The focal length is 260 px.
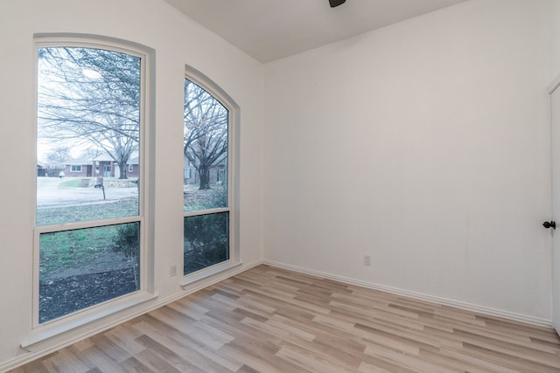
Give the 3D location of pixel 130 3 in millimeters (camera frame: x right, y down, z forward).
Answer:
(-1394, -1709, 2406)

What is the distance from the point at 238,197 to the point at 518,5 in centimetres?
362

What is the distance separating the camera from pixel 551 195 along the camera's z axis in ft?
7.50

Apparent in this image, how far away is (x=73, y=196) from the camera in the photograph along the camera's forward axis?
2.21 meters

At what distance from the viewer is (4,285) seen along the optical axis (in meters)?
1.75

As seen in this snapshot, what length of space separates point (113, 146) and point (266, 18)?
2146 millimetres

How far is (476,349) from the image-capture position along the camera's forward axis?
6.51 ft

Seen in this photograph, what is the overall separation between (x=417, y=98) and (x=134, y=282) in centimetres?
360

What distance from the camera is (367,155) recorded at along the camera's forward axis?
317 centimetres

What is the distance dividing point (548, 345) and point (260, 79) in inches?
170

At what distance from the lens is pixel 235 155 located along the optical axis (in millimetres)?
3752

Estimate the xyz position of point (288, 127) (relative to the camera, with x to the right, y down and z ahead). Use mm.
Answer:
(123, -882, 3814)

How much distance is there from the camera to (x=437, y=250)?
278 cm

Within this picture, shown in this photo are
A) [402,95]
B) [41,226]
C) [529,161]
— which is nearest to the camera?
[41,226]

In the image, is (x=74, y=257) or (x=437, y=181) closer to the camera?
(x=74, y=257)

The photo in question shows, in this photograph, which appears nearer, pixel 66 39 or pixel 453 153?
pixel 66 39

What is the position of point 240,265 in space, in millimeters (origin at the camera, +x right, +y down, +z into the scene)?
(-568, 1123, 3670)

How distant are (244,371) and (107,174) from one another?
2.07 metres

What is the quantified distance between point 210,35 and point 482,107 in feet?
10.3

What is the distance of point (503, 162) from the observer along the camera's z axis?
247cm

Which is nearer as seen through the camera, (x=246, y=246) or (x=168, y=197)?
(x=168, y=197)

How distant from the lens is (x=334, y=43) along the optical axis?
3391 mm

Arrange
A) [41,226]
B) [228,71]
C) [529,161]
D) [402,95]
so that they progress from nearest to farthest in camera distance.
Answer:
1. [41,226]
2. [529,161]
3. [402,95]
4. [228,71]
